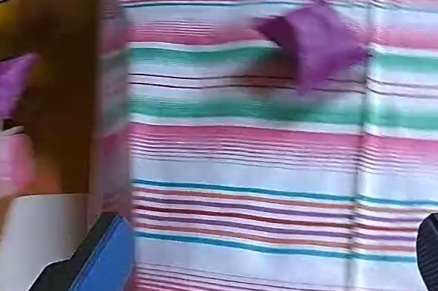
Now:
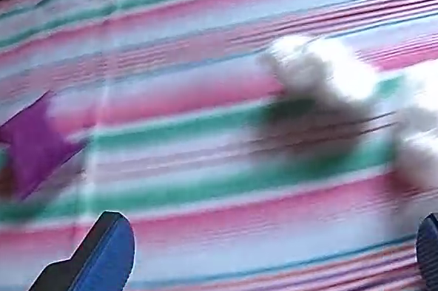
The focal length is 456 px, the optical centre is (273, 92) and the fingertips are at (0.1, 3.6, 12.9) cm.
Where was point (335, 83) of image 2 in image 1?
out of view
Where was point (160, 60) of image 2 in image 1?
[431, 0]
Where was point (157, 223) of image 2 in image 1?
out of view
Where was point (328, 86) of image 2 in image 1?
out of view
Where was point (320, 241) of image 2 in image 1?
out of view
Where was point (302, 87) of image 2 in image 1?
out of view
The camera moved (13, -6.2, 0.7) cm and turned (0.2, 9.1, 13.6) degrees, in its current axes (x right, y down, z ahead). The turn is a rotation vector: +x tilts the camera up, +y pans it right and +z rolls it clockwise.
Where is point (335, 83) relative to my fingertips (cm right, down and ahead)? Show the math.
Match in image 1: out of view, so can't triangulate
Estimated depth ≈ 24.9 cm
Right of the camera = (x − centre x) × depth ÷ focal length = (335 − 273) × 24.9 ÷ 456 = 3.4 cm
Down from the camera = (y − centre y) × depth ÷ focal length = (83 − 92) × 24.9 ÷ 456 = -0.5 cm
Offset = (right, down, depth) − fingertips = (3.4, -0.5, 24.9) − (0.1, 3.6, 12.9) = (3.3, -4.1, 12.0) cm
Between the fingers? no
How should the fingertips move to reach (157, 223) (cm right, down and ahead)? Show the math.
Match in image 1: out of view, so can't triangulate
Estimated depth ≈ 24.1 cm
Right of the camera ≈ -6.4 cm
Down from the camera ≈ 7.3 cm
Offset = (right, down, depth) − fingertips = (-6.4, 7.3, 24.1) − (0.1, 3.6, 12.9) = (-6.5, 3.7, 11.2) cm
Between the fingers? no
